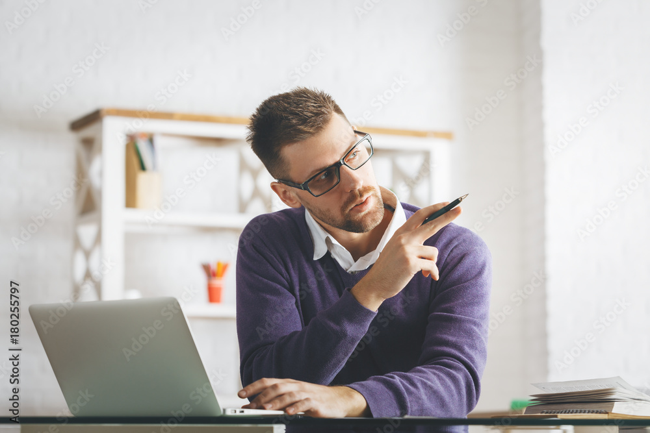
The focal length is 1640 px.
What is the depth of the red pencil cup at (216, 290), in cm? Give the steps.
Opposite edges: (215, 277), (215, 303)
Real size ≈ 8.8 cm
Apparent size = 303 - 277 = 26 px
Distance from the camera = focal length × real size / apparent size = 1640 × 8.8 / 26 = 555.1 cm
